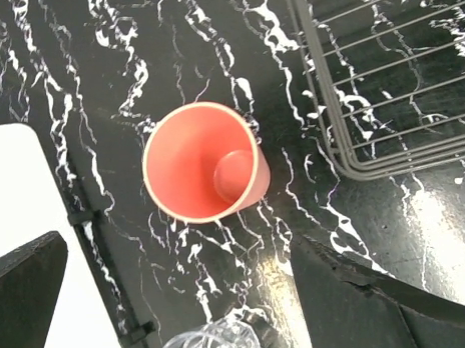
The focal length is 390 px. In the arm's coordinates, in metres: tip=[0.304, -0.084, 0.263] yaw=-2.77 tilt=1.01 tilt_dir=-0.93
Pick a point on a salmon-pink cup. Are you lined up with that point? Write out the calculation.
Salmon-pink cup: pixel (202, 161)
Going straight down, the gripper lands at: (279, 231)
Error right in the picture ≈ -0.067 m
Error up in the picture ≈ 0.067 m
Picture right, in the arm's axes = (cos(yaw), sin(yaw)) = (cos(-2.77), sin(-2.77)) = (-0.932, -0.363)
Picture up, in the arm's axes = (-sin(yaw), cos(yaw)) = (0.363, -0.932)
Move = error right × picture right + error up × picture up = -0.067 × (-0.932, -0.363) + 0.067 × (0.363, -0.932) = (0.087, -0.038) m
Goal = tip + move = (0.304, -0.084) + (0.087, -0.038) = (0.391, -0.122) m
Length of the move = √(0.087² + (-0.038)²) = 0.095 m
Lined up (within 0.02 m)? 0.095 ≥ 0.02, so no
